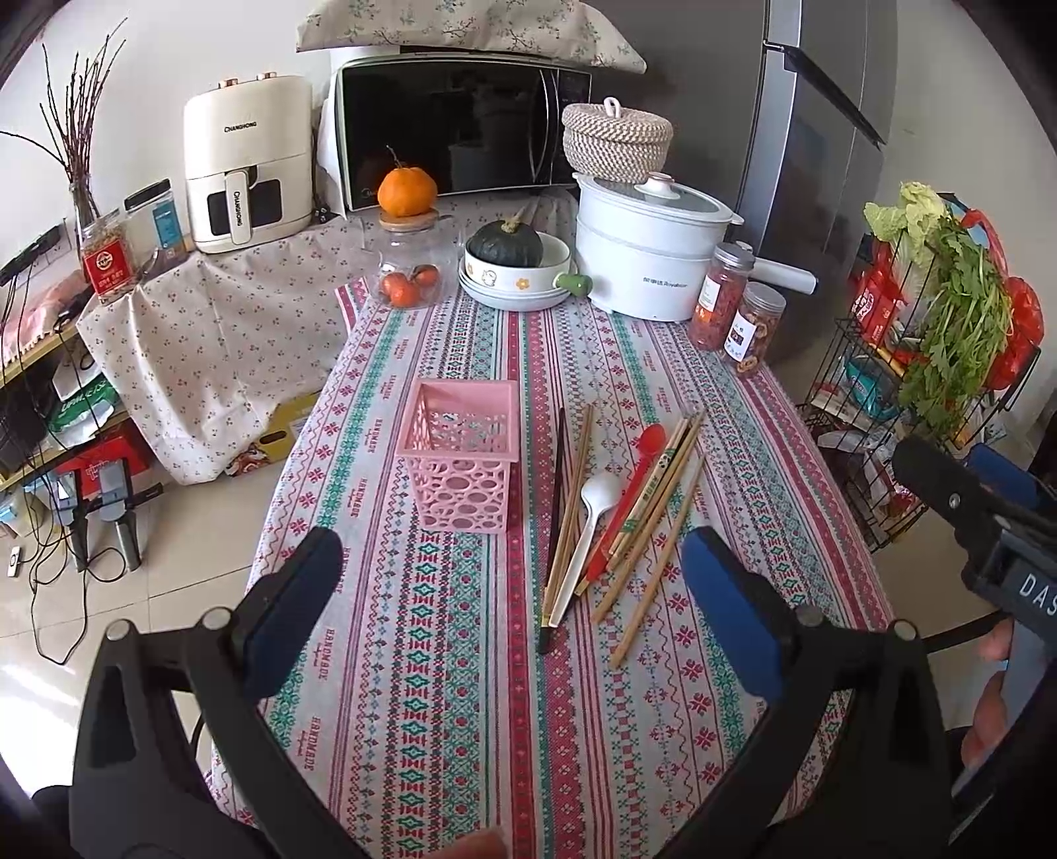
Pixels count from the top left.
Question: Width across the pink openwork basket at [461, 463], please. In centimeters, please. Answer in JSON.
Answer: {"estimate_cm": 7.4}

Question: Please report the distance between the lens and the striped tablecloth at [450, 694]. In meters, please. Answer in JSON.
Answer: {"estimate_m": 0.218}

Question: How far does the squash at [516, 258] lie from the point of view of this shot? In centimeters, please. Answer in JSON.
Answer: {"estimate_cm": 50.1}

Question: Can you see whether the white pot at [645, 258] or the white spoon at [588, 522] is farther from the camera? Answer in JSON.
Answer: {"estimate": "white pot"}

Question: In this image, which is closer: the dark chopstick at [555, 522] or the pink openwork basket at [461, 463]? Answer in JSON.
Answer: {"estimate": "pink openwork basket"}

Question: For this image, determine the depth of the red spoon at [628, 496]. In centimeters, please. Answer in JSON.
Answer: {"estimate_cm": 33.1}

